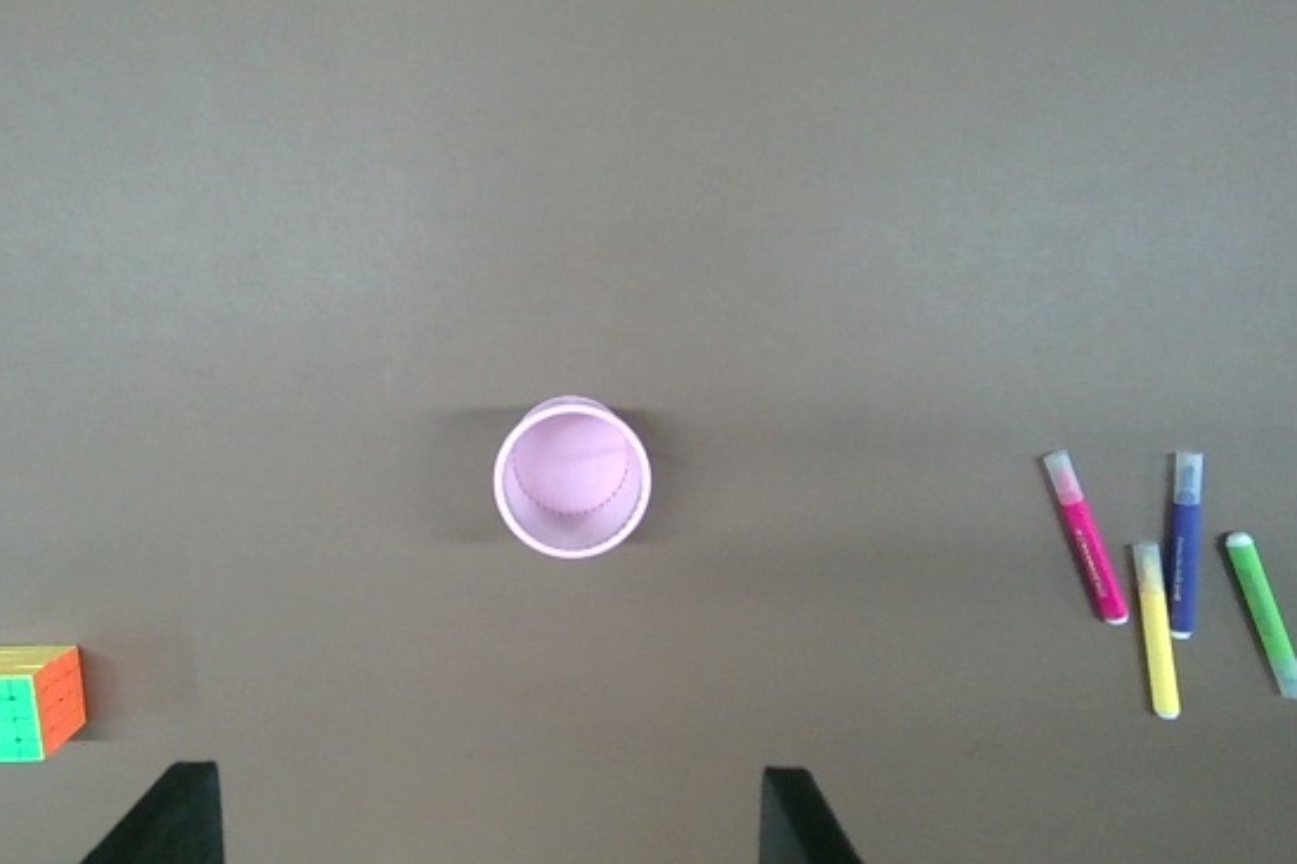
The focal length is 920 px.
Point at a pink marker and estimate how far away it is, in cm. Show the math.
Location: (1085, 538)
Endpoints: (1052, 452), (1116, 622)
Apparent span = √((1116 − 1052)² + (622 − 452)²) = 182 px
Physical span ≈ 13.0 cm
Distance from the camera = focal length × physical span / apparent span = 920 × 13.0 / 182 = 65.7 cm
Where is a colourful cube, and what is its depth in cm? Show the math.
Location: (13, 706)
Endpoints: (15, 647), (15, 763)
Apparent span = 763 − 647 = 116 px
Physical span ≈ 7.8 cm
Distance from the camera = focal length × physical span / apparent span = 920 × 7.8 / 116 = 61.9 cm
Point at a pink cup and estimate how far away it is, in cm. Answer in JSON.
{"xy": [576, 476], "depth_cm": 62.4}
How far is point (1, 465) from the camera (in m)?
0.628
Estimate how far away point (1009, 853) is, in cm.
67.4
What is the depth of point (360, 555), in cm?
63.8
